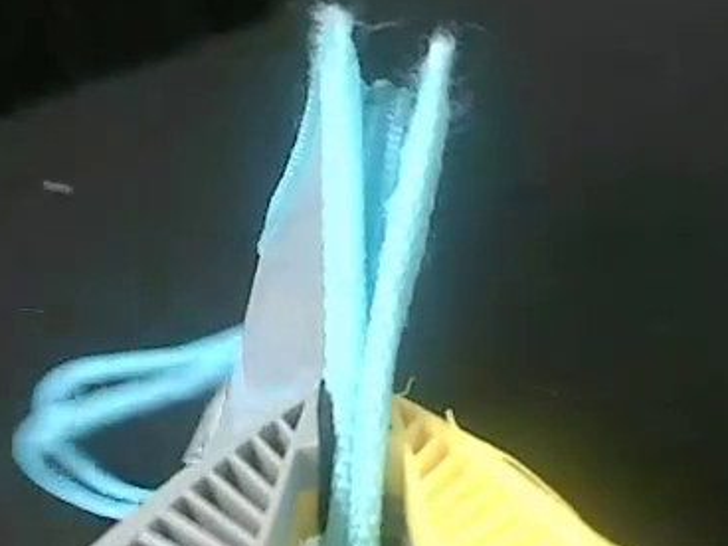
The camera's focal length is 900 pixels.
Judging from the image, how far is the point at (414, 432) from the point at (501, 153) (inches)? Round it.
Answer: 9 inches.
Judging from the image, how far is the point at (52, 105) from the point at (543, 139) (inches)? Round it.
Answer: 9 inches.
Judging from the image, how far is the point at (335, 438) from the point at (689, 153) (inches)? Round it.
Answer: 9 inches.
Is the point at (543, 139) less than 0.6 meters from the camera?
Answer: Yes.
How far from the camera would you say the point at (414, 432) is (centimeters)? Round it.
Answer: 12 centimeters.
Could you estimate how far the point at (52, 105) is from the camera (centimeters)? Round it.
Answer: 42 centimeters.
